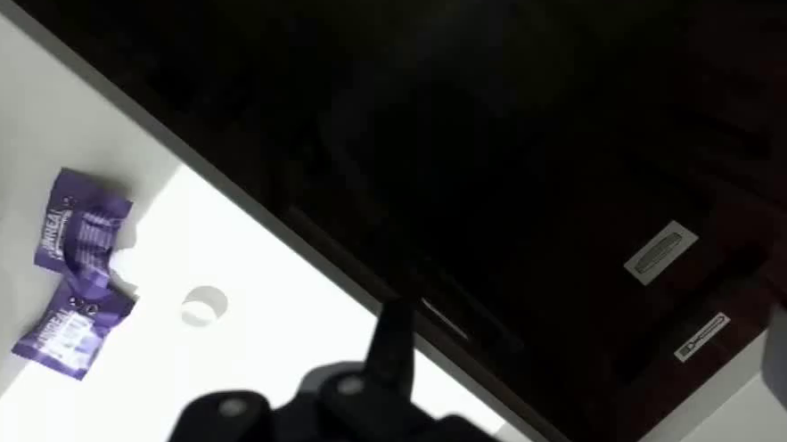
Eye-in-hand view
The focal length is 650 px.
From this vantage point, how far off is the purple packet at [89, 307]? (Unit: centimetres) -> approximately 44.8 centimetres
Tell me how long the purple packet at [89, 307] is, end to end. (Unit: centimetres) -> approximately 6.7 centimetres
